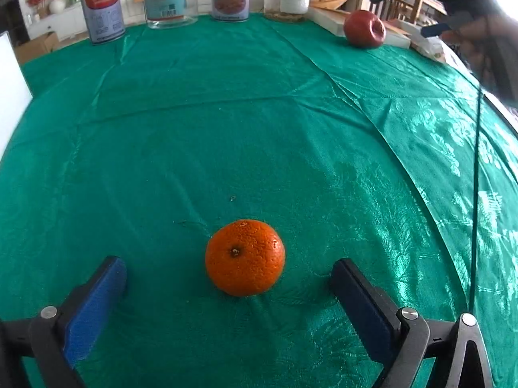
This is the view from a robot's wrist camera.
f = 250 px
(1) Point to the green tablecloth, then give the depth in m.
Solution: (x=190, y=124), 0.18 m
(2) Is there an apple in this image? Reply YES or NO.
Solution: YES.
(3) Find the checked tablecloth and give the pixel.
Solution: This image doesn't seem to have a checked tablecloth in it.
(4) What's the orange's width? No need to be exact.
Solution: 0.03 m.
